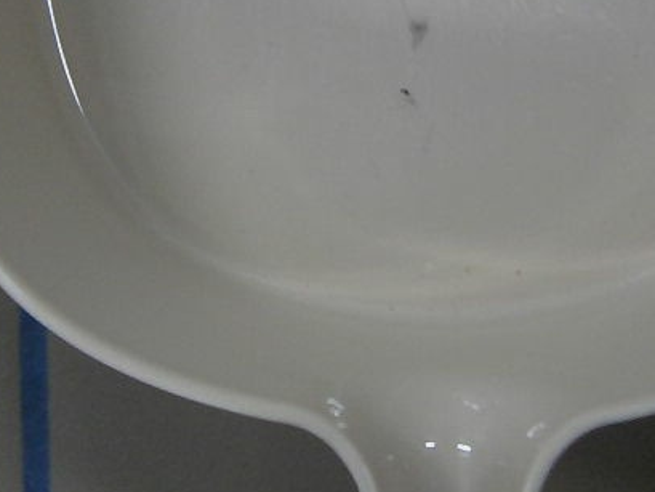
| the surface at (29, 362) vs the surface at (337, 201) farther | the surface at (29, 362) |
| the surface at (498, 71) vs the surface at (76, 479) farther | the surface at (76, 479) |
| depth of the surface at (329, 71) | 199mm |
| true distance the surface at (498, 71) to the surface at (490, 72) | 2mm |
